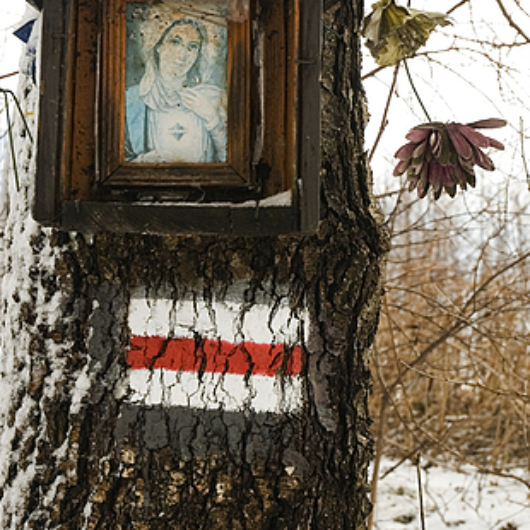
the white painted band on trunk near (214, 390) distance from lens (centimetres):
109
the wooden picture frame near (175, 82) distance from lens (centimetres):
103
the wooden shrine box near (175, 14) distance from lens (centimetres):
104
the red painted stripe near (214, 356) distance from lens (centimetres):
109
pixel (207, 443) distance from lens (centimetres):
108
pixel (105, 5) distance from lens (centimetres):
103
